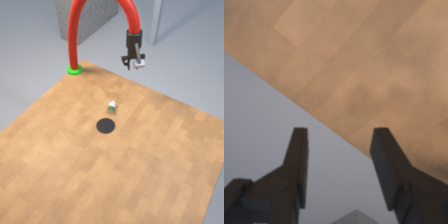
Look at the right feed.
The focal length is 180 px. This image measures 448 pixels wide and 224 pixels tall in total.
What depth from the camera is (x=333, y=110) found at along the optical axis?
0.949ft

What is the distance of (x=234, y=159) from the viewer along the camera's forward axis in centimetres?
125.3

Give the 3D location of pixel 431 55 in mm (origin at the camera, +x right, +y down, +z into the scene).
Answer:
(123, -76, 252)

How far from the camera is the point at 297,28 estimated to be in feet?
0.72

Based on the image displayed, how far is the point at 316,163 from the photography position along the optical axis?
1300 mm

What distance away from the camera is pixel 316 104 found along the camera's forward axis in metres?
0.28

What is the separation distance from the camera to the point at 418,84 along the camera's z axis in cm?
27.3

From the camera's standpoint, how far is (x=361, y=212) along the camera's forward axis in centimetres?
160.7

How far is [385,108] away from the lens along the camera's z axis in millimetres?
292

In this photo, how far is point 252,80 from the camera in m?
0.94

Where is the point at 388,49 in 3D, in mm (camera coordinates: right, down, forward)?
(67, -84, 243)
